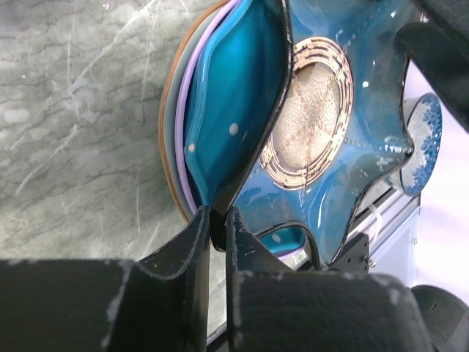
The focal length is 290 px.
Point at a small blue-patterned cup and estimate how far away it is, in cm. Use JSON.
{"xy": [419, 127], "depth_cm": 36.6}
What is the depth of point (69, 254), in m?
0.165
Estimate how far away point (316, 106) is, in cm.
20.2
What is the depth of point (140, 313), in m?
0.036
